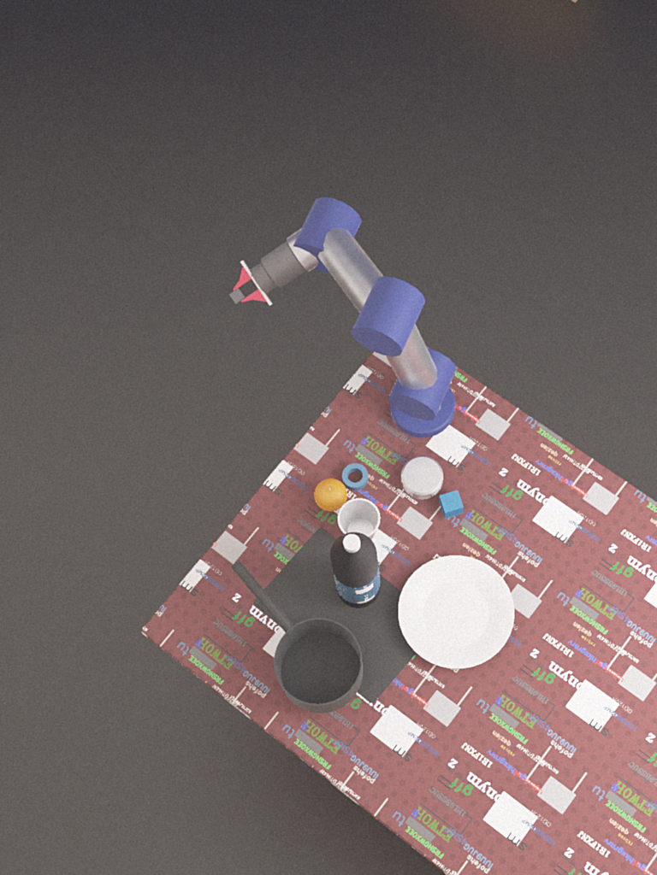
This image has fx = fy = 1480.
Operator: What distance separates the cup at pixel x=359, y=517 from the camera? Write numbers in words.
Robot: Three hundred two centimetres
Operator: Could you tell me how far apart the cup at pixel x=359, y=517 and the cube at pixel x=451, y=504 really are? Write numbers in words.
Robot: Nineteen centimetres
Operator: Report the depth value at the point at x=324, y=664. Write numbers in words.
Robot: Two hundred ninety-one centimetres
